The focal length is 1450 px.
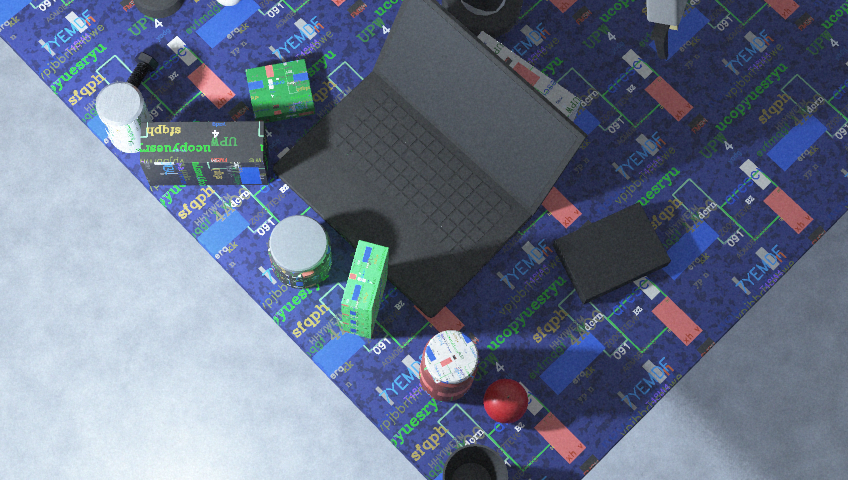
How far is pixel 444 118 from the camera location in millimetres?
2120

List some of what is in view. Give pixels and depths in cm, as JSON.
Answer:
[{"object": "jar", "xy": [448, 365], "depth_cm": 191.8}, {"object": "bolt", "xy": [142, 68], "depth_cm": 214.0}]

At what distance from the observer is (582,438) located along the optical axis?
203.9 cm

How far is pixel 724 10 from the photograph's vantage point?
2.230 metres

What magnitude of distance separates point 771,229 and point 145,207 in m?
1.453

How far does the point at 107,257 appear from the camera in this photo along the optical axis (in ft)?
9.996

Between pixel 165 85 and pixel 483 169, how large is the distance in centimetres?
48.9

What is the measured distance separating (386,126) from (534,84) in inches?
8.99

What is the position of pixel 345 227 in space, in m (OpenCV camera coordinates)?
(-0.113, -0.018, 2.097)

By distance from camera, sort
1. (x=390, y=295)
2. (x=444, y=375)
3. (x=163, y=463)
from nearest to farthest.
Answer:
(x=444, y=375)
(x=390, y=295)
(x=163, y=463)

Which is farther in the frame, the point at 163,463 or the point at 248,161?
the point at 163,463

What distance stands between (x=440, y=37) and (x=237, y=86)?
0.334 metres

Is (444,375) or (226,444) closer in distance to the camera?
(444,375)

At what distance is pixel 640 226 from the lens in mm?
2099

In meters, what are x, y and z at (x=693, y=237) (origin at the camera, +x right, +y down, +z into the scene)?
(0.395, -0.004, 2.127)

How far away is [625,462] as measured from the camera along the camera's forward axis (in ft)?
9.752

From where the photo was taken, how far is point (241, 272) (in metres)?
2.085

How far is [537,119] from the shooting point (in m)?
1.993
